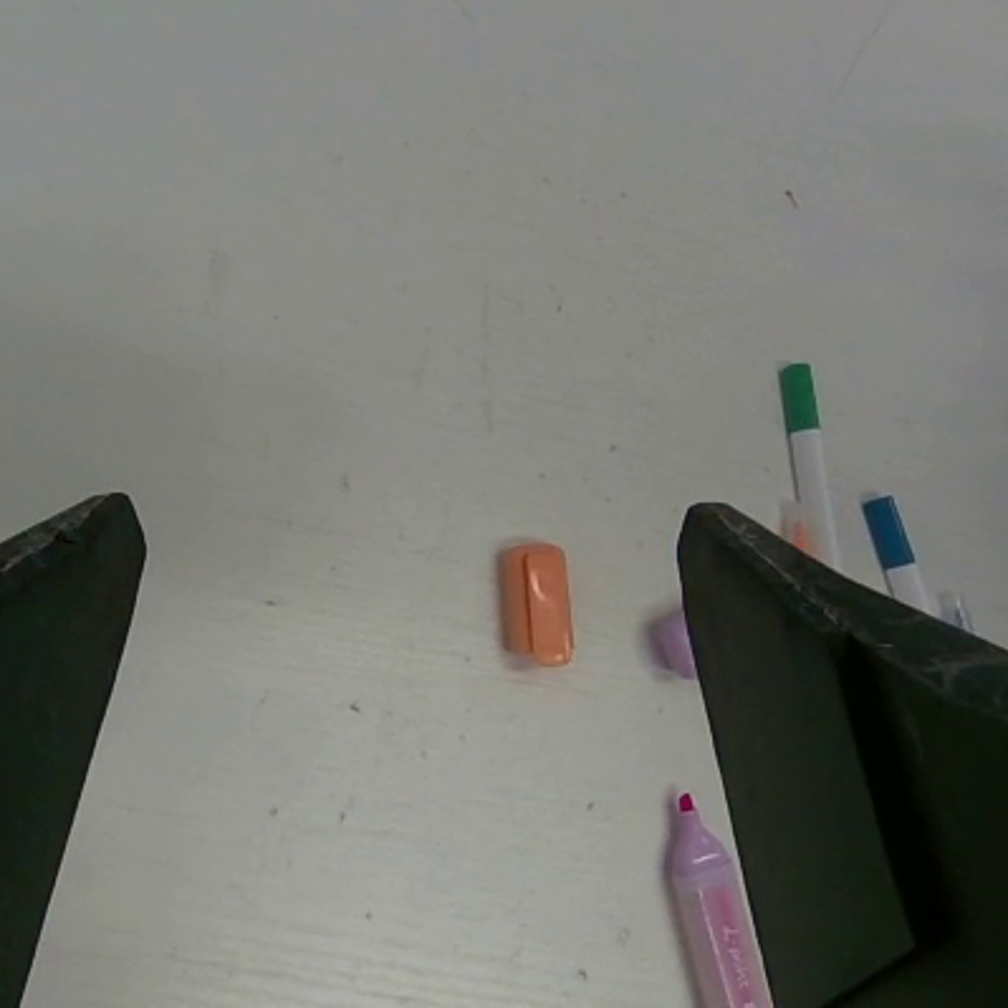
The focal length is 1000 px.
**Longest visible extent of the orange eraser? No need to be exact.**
Around 4 cm

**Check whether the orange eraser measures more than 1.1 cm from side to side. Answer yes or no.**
Yes

